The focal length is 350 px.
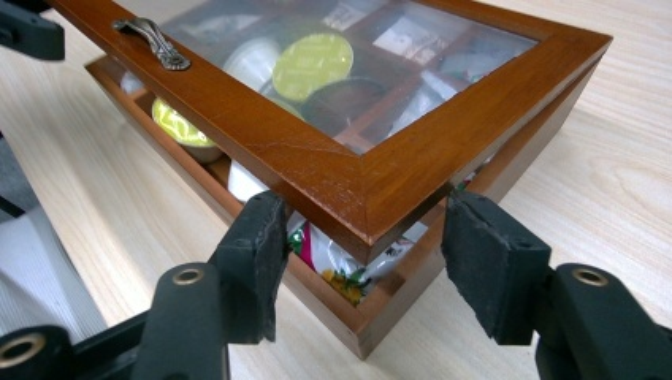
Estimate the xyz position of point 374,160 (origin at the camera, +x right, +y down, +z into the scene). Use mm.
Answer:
(11, -8, 95)

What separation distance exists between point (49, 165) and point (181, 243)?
14.2 cm

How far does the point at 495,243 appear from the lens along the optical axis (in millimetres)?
71

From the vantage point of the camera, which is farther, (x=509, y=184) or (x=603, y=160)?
(x=603, y=160)

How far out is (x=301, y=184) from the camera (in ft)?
0.292

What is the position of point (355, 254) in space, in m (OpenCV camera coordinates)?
(0.005, 0.016, 0.084)

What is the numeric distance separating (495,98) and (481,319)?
0.086 meters

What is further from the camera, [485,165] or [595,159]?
[595,159]

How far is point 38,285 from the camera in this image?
0.901ft

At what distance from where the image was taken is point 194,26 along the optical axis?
0.793 feet

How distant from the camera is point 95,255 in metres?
0.204

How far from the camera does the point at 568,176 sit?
7.94 inches

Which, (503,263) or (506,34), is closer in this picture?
(503,263)

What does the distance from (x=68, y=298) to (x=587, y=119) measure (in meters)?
0.400

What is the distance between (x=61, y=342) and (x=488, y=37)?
229mm

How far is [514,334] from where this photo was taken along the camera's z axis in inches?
2.87

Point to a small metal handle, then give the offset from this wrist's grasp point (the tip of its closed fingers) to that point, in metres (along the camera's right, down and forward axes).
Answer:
(151,41), offset (-0.098, -0.079, 0.054)

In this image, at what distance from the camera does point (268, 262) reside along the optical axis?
7.7cm
